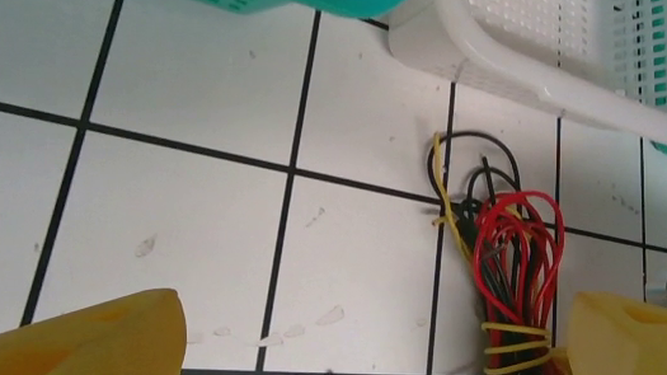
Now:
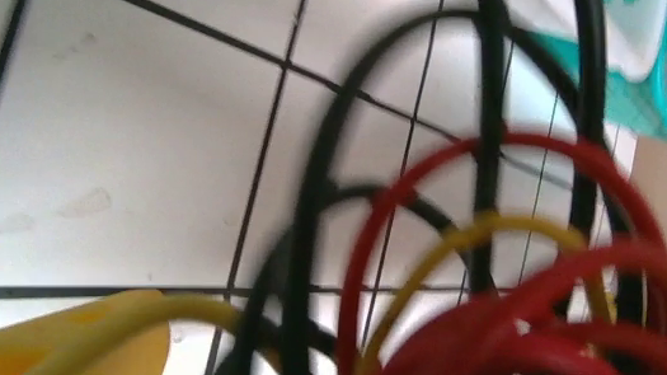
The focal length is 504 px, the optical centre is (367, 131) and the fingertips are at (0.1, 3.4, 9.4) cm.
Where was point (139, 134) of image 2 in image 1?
[354, 267]
